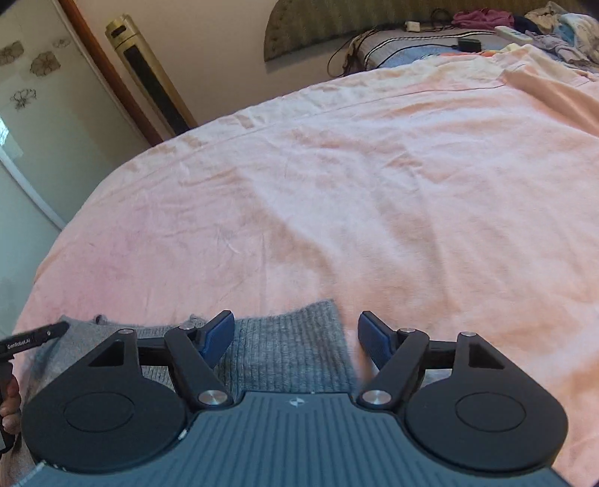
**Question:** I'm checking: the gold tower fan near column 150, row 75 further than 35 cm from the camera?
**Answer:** Yes

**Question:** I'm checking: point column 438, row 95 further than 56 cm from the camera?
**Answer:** No

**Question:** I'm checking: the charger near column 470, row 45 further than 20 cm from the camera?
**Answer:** Yes

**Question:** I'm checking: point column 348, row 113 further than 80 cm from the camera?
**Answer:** No

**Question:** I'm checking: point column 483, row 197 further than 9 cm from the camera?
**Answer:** Yes

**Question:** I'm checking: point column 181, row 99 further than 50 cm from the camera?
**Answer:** Yes

